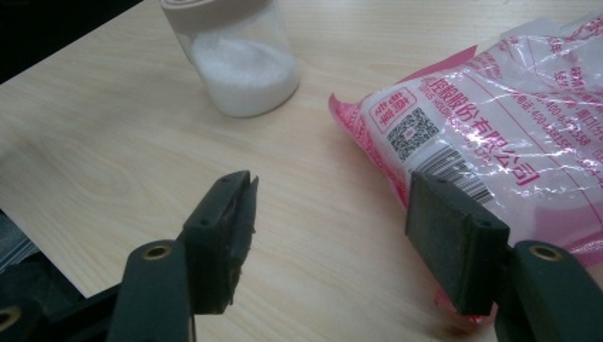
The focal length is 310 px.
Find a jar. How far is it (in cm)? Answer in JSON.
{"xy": [229, 32], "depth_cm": 20.2}
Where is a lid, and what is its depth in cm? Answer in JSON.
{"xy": [195, 16], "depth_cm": 19.3}
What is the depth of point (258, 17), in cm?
20.6
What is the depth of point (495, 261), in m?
0.068
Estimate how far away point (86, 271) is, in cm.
19.5
